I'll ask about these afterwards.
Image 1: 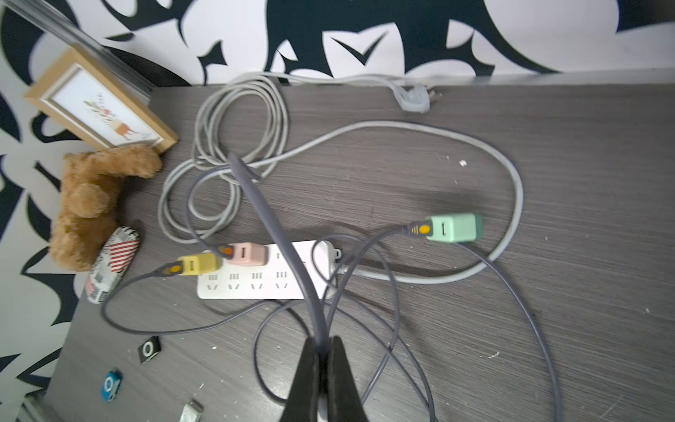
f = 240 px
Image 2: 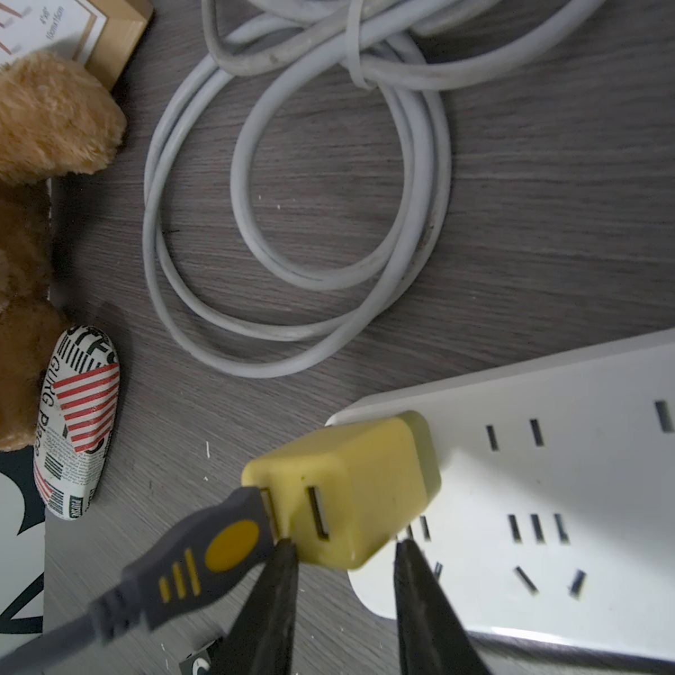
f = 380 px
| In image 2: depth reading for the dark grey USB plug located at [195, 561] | 8.1 centimetres |
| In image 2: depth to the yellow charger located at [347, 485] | 8.7 centimetres |
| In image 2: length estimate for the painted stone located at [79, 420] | 15.2 centimetres |
